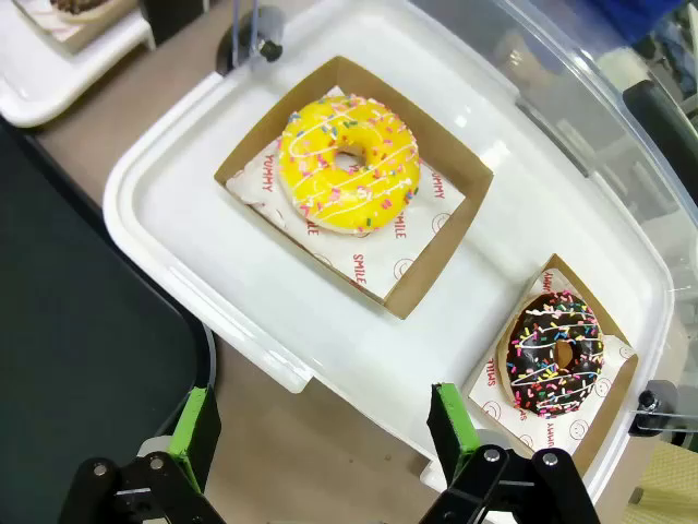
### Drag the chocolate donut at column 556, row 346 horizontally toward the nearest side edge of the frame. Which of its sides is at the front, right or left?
Right

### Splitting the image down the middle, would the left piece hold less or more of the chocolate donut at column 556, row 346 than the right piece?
Less

